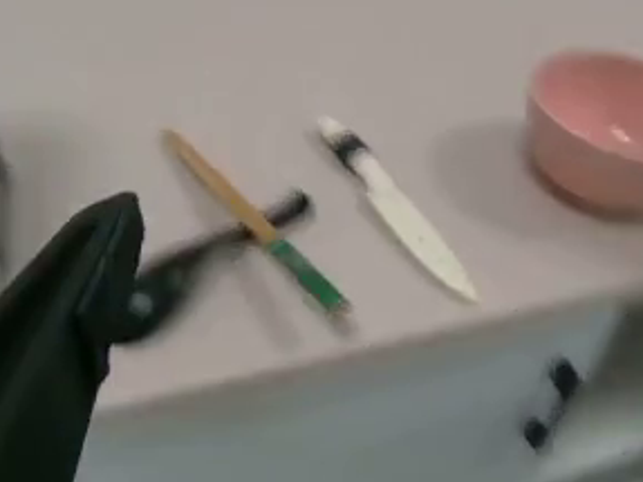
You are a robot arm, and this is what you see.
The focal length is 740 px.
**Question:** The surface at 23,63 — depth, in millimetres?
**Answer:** The depth of the surface at 23,63 is 615 millimetres.

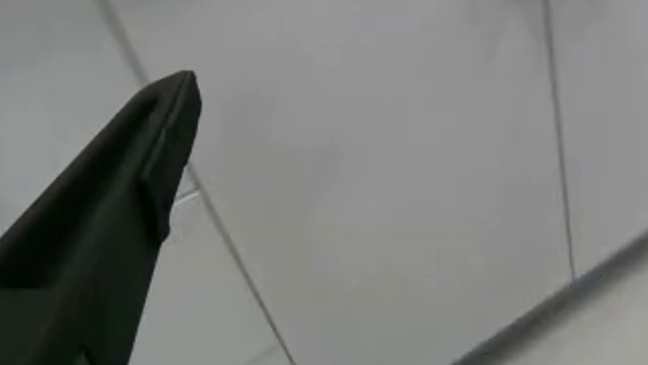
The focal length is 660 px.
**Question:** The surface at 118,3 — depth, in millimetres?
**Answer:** The depth of the surface at 118,3 is 500 millimetres.

